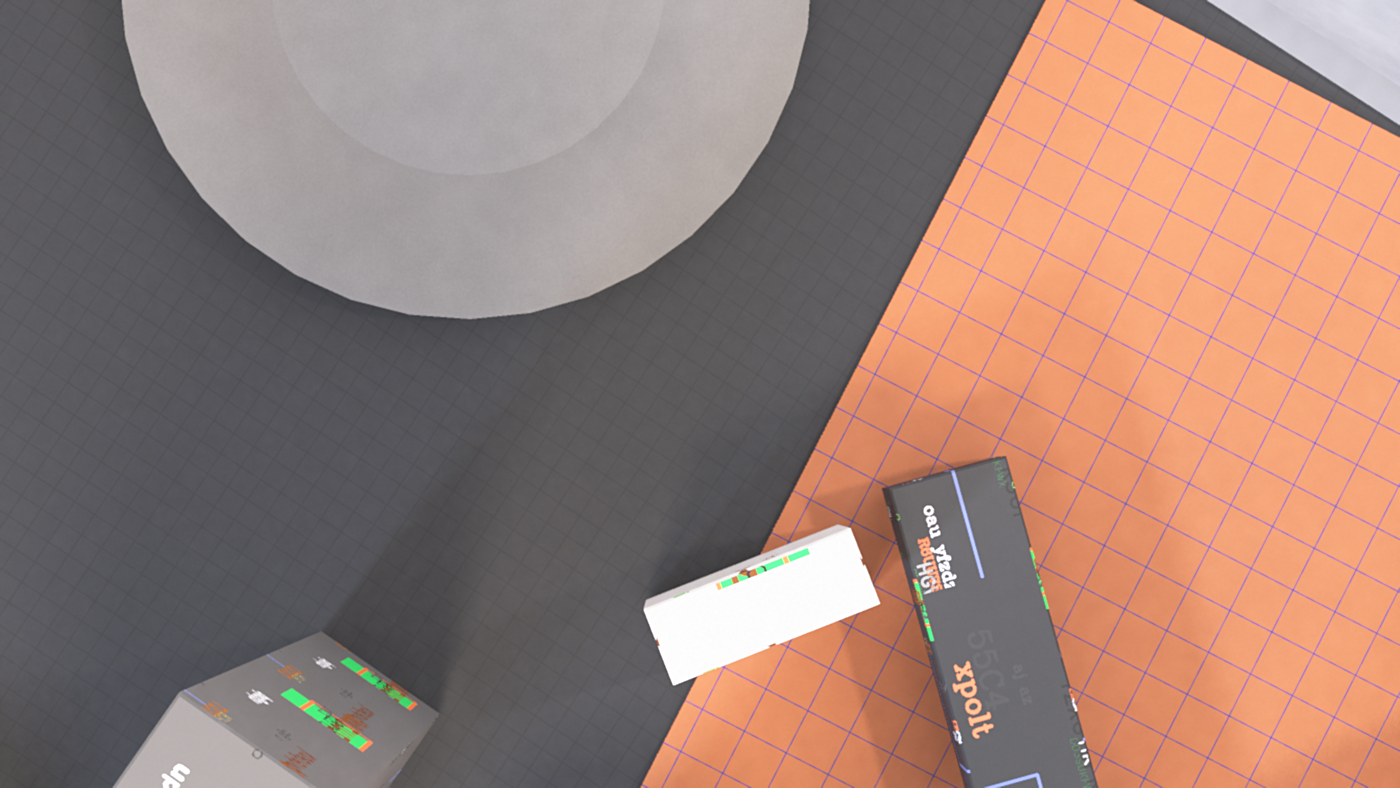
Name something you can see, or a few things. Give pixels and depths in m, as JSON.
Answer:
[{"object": "box", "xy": [760, 603], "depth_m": 0.941}]

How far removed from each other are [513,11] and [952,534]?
0.801 ft

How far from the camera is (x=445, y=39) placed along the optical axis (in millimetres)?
1018

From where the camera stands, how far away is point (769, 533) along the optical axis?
101.8 centimetres

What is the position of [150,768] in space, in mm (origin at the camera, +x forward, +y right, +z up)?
(723, -140, -95)

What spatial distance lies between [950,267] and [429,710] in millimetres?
243

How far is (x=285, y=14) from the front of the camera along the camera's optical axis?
3.339 ft

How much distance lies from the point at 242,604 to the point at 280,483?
4.5 cm

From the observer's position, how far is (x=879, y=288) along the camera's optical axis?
40.18 inches

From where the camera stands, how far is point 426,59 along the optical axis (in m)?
1.018

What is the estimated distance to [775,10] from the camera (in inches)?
39.75

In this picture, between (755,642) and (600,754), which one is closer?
(755,642)

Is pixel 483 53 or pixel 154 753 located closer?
pixel 154 753

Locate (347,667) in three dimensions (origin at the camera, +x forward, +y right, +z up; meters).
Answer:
(0.971, -0.120, -0.093)

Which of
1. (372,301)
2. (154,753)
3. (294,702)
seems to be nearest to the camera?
(154,753)

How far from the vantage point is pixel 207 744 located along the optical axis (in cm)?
72.4

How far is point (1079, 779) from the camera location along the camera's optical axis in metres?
0.977

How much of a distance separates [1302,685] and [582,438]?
272 mm
